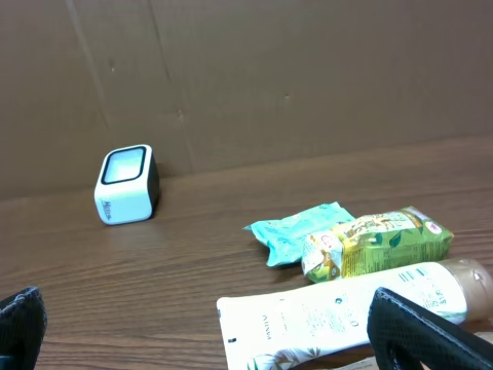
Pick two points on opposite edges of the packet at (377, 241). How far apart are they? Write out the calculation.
Physical span ≈ 13.4 cm
Edges: (302, 256), (445, 229)
Span in pixels = √((445 - 302)² + (256 - 229)²) = 146 px
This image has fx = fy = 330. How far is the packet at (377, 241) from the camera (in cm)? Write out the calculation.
Depth = focal length × physical span / span in pixels = 330 × 13.4 / 146 = 30.3 cm
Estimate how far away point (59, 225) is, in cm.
58.8
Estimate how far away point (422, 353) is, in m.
0.071
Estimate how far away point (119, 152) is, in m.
0.588
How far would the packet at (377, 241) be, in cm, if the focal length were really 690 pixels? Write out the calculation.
Depth = focal length × physical span / span in pixels = 690 × 13.4 / 146 = 63.3 cm
